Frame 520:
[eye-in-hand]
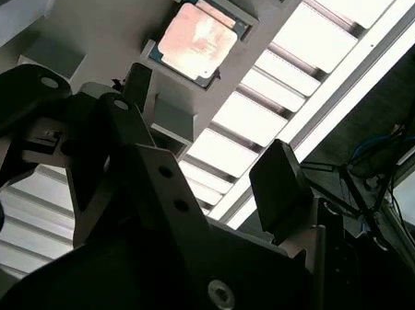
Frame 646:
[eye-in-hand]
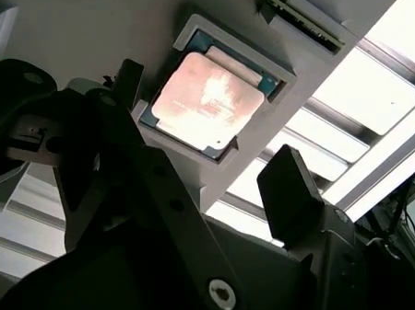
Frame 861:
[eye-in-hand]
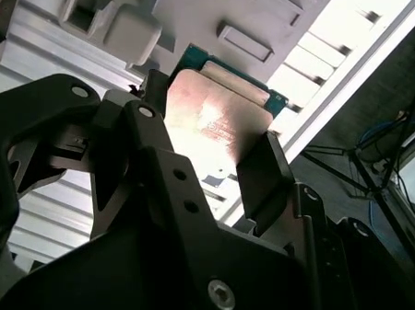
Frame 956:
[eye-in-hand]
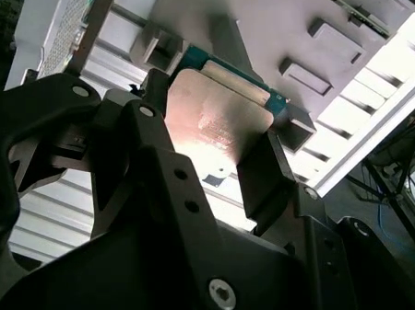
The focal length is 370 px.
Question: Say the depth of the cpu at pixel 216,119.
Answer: 142 mm

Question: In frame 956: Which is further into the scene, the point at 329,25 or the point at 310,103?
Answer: the point at 310,103

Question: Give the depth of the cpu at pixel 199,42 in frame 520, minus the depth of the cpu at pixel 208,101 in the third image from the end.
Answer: 70 mm

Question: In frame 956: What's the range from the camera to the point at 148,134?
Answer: 97 mm

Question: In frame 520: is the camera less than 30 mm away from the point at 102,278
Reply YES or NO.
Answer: NO

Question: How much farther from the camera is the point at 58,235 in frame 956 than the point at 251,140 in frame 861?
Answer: 387 mm

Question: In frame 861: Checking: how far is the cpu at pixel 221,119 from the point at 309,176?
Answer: 1512 mm

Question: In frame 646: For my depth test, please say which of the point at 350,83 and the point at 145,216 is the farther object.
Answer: the point at 350,83

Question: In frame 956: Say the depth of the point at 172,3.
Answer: 342 mm

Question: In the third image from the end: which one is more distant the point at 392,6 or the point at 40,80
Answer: the point at 392,6

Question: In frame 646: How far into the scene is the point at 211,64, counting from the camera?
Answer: 161 mm

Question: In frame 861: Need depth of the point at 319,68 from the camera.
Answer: 394 mm

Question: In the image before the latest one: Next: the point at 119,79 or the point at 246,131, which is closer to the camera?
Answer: the point at 246,131

